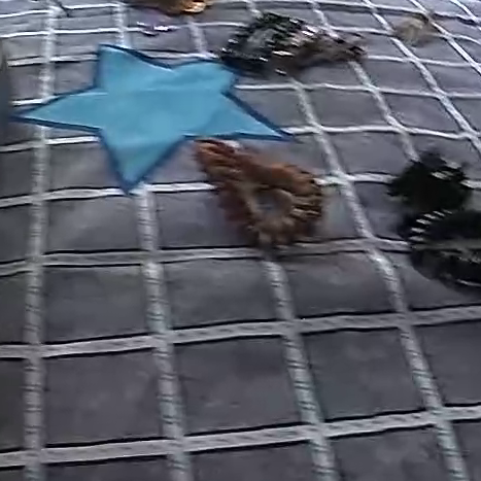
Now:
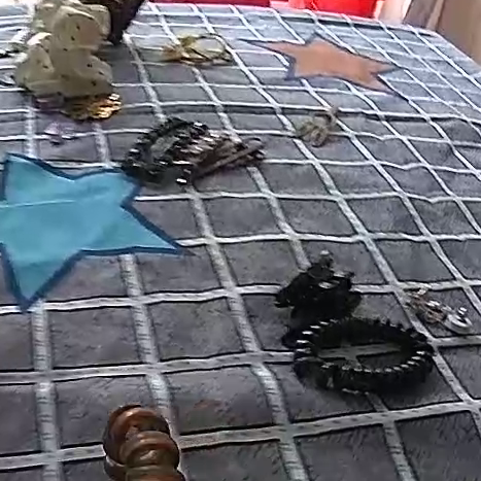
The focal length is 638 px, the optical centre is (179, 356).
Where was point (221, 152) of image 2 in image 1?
[321, 46]
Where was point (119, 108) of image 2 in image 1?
[212, 3]
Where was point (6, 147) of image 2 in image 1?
[97, 39]
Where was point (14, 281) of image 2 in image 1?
[116, 164]
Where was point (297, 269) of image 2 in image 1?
[406, 160]
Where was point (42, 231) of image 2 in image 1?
[142, 116]
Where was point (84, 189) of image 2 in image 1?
[183, 77]
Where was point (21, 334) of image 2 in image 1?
[125, 215]
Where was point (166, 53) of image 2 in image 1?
out of view
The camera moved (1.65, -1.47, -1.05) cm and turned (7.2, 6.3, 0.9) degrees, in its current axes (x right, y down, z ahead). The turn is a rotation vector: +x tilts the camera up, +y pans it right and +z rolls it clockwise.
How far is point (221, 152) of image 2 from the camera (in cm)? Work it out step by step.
Same point in image 1: (321, 46)
Lens distortion: too large to triangulate
Depth: about 37.0 cm
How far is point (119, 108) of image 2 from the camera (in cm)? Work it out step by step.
Same point in image 1: (212, 3)
Lens distortion: too large to triangulate
Depth: about 40.6 cm
